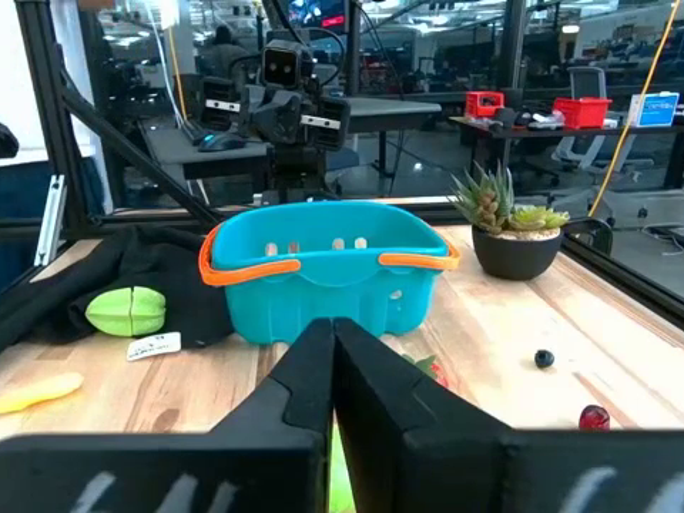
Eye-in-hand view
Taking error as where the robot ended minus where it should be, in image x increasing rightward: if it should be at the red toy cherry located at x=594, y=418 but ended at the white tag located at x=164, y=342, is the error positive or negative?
Negative.

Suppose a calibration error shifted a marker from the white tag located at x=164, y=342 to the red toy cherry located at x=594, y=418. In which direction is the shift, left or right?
Right.

